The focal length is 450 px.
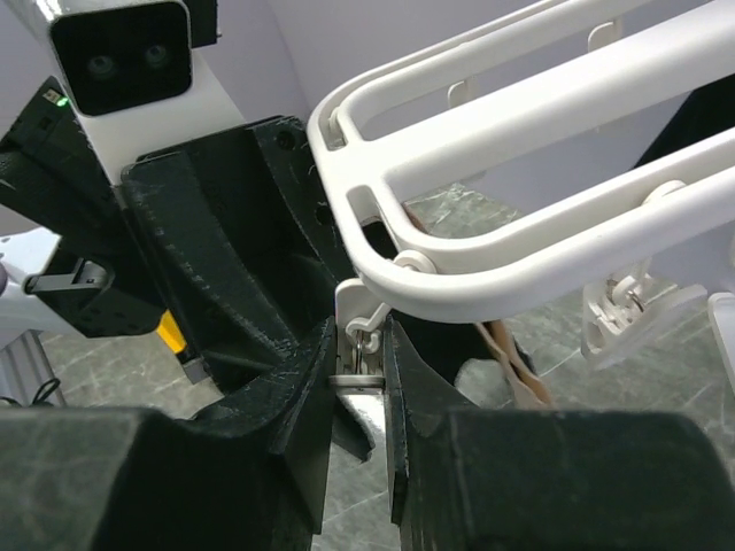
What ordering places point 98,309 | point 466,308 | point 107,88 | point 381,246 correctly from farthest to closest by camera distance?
point 98,309
point 107,88
point 381,246
point 466,308

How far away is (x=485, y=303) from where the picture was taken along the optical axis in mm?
102

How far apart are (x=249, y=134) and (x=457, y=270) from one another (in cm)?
10.5

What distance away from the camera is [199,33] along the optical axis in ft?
0.53

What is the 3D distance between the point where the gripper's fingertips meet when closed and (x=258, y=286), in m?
0.04

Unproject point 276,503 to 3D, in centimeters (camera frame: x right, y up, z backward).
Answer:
(-1.4, -3.3, -6.4)

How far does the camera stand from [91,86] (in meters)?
0.15

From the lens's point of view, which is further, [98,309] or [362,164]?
[98,309]

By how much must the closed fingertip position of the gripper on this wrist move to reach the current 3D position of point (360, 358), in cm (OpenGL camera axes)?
(0.0, -1.0, -0.1)

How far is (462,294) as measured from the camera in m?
0.10

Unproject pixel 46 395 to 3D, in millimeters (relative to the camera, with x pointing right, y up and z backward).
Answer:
(-524, -195, -710)

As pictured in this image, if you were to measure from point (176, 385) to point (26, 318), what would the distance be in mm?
428

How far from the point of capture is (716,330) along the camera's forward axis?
1.711 ft

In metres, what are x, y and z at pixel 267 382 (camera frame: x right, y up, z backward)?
(-0.022, -0.022, -0.092)

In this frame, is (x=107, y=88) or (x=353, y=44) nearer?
(x=107, y=88)

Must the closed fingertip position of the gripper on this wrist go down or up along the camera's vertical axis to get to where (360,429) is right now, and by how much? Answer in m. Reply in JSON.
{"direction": "down", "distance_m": 0.030}

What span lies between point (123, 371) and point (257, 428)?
78.3cm

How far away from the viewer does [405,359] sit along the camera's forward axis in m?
0.11

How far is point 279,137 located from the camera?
0.17m

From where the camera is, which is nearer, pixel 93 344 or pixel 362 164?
pixel 362 164

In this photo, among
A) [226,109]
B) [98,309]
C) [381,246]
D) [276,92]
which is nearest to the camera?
[381,246]

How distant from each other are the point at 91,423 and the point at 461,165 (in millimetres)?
123

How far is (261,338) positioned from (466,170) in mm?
85

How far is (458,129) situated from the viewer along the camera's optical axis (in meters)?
0.14

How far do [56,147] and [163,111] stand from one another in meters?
0.07

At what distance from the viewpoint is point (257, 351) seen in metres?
0.16

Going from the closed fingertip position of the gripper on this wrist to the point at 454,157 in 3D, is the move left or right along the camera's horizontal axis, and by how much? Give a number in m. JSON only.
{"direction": "right", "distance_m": 0.029}
